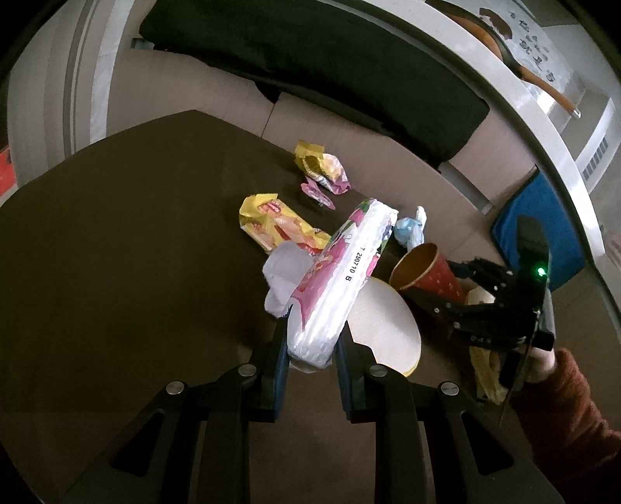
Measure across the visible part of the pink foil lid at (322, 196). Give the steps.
Actual size ≈ 5.2 cm
Edge pixels: (303, 182), (335, 207)
Size in pixels = √((335 − 303)² + (207 − 182)²) = 41 px
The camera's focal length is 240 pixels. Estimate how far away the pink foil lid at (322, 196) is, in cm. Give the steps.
Depth = focal length × actual size ÷ size in pixels = 240 × 5.2 ÷ 41 = 30.4 cm
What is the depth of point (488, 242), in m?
0.40
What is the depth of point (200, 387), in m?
0.07
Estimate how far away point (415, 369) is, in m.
0.21
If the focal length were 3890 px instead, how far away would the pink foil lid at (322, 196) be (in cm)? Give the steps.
Depth = focal length × actual size ÷ size in pixels = 3890 × 5.2 ÷ 41 = 493.4 cm
